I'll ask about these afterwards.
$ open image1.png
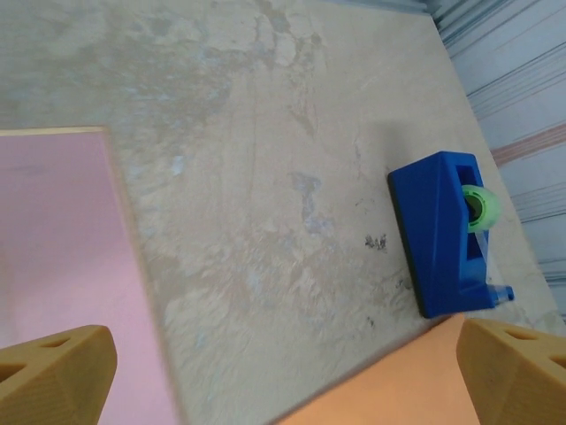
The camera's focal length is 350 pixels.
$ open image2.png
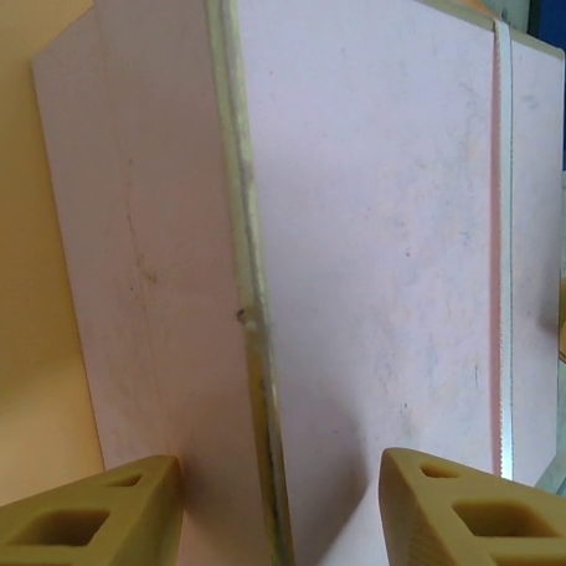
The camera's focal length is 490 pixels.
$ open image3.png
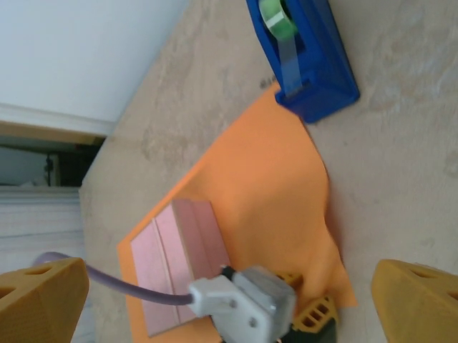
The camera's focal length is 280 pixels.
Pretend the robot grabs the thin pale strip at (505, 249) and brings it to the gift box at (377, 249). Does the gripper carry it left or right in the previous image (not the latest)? left
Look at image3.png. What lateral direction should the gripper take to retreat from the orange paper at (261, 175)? left
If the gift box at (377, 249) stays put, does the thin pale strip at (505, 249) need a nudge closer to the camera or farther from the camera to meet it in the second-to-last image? closer
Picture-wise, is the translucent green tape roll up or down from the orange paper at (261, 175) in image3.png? up
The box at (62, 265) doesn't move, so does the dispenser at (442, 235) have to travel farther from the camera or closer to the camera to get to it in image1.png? closer
